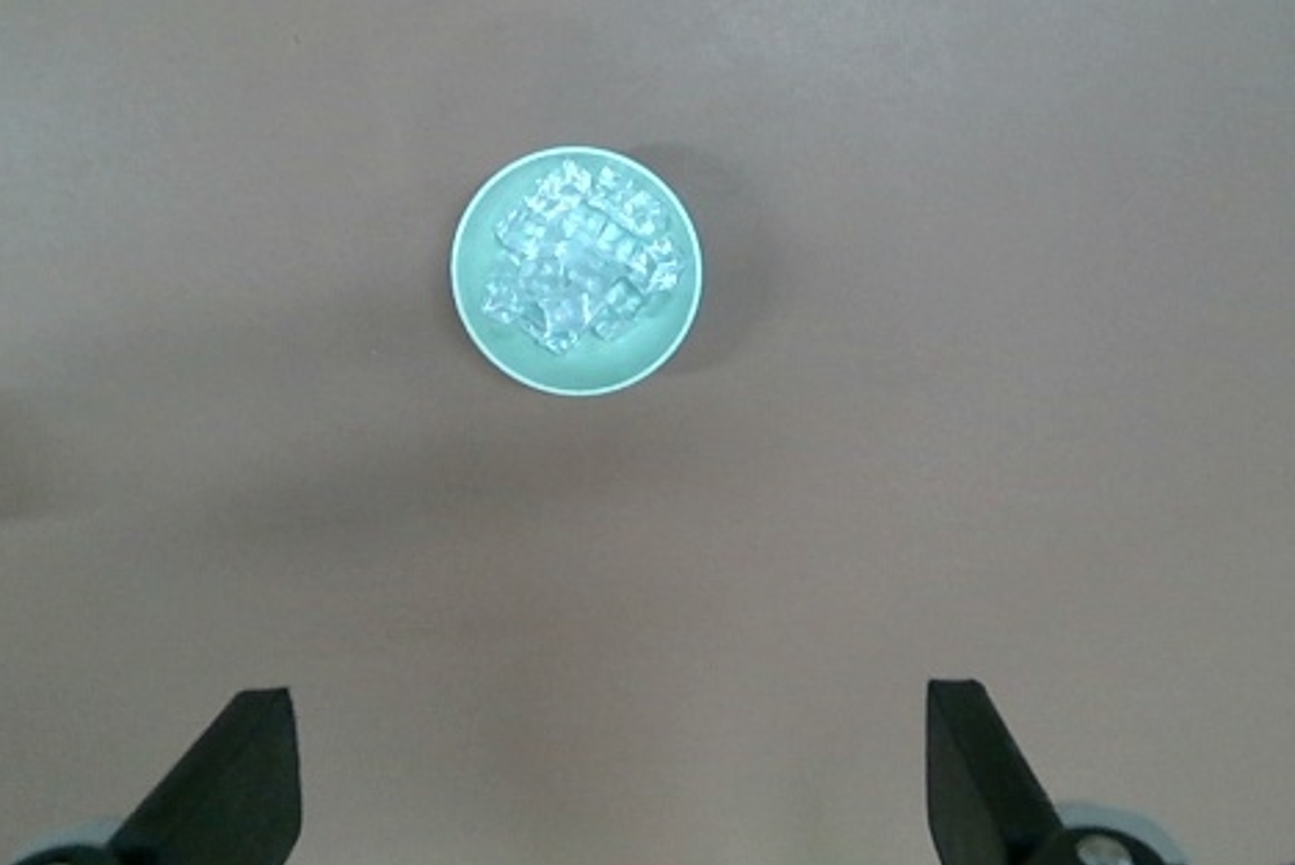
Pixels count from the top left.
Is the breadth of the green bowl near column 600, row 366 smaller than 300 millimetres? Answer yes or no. Yes.
